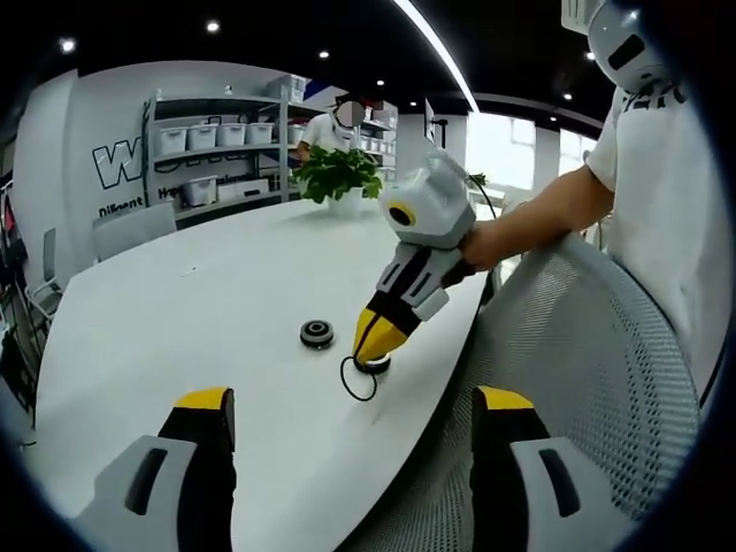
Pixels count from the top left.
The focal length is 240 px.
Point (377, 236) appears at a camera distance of 75 centimeters.
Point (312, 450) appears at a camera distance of 17 centimeters.
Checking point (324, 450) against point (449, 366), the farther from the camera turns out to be point (449, 366).
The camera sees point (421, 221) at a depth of 20 centimeters.
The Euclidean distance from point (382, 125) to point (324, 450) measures 465 centimeters.
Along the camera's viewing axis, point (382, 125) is 374 centimeters out.
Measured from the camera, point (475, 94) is 348 centimeters away.
